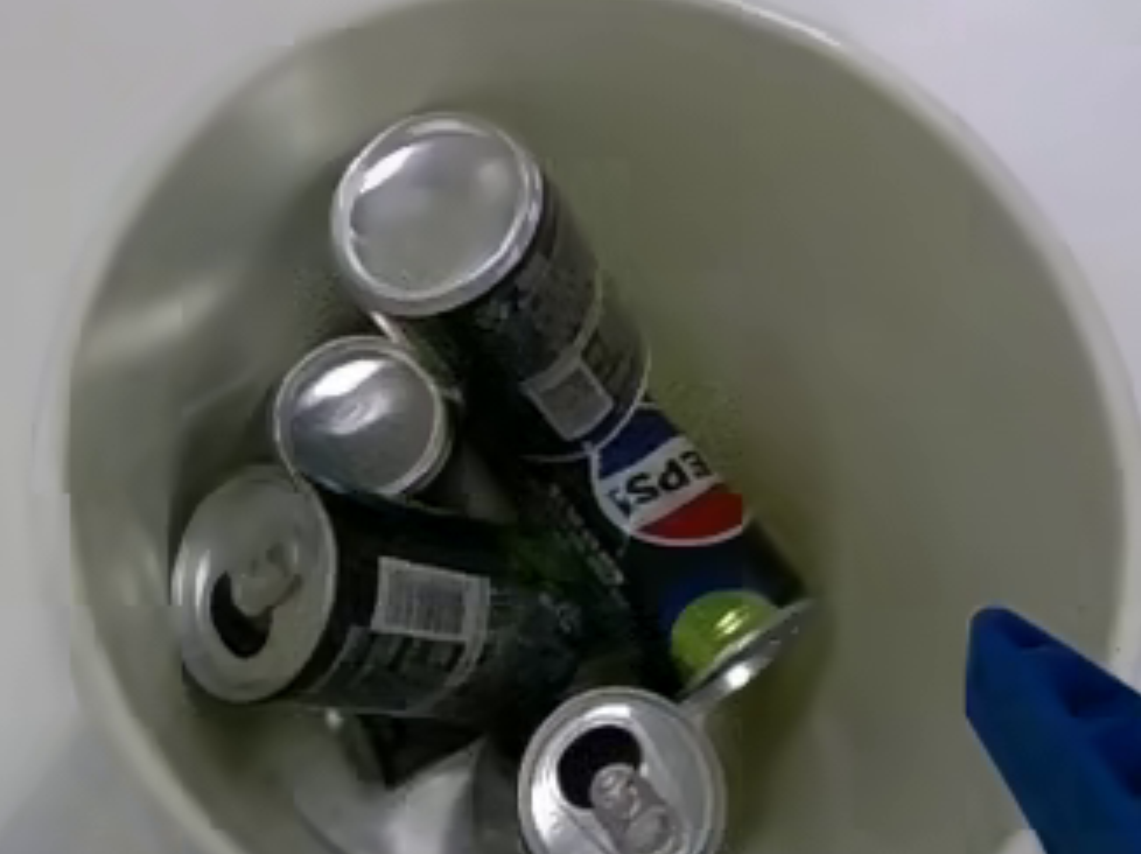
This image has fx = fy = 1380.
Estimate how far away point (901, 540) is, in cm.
34.5
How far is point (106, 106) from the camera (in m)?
0.553
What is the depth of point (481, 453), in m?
0.384
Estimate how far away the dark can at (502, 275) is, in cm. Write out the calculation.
Actual size ≈ 4.6 cm
Edges: (427, 344), (570, 215)
Size in pixels = √((570 - 427)² + (344 - 215)²) = 193 px
Distance from the camera = focal length × actual size / size in pixels = 1380 × 4.6 / 193 = 32.9 cm
